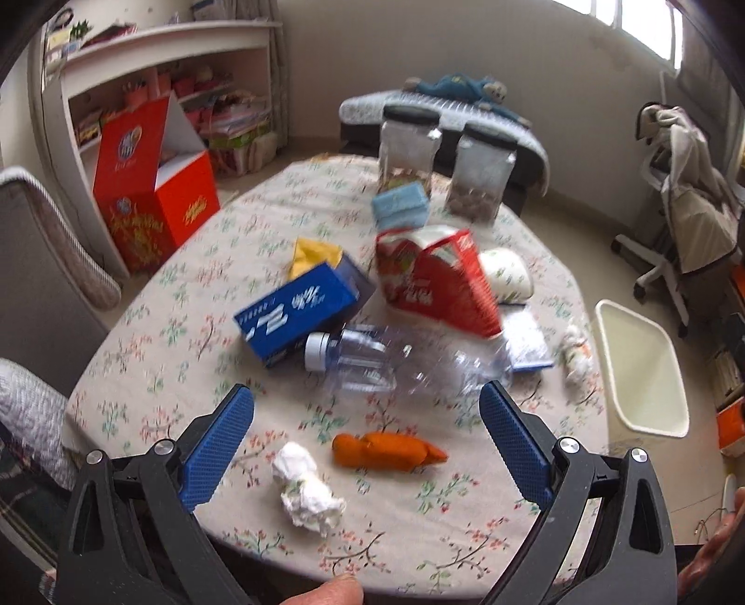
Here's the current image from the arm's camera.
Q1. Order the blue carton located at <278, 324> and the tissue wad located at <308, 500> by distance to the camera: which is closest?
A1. It looks like the tissue wad is nearer.

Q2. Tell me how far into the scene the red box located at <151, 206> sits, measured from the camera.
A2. 52 centimetres.

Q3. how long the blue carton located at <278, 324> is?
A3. About 11 centimetres.

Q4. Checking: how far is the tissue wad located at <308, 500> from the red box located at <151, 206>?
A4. Roughly 71 centimetres.

